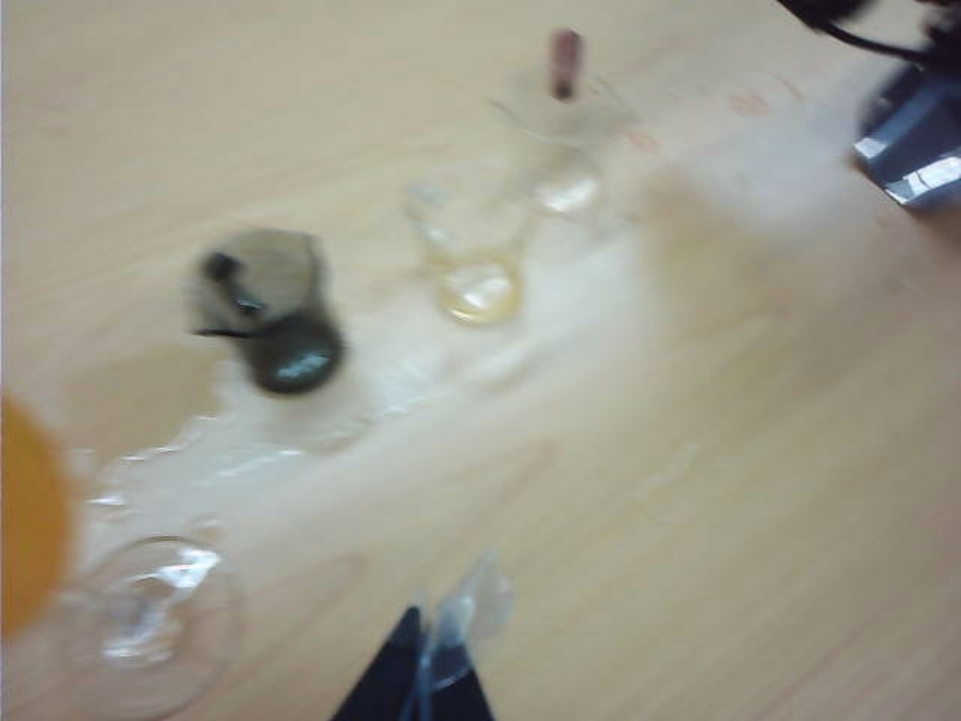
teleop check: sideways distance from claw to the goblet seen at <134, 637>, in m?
0.140 m to the left
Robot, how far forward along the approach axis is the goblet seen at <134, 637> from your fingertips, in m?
about 0.126 m
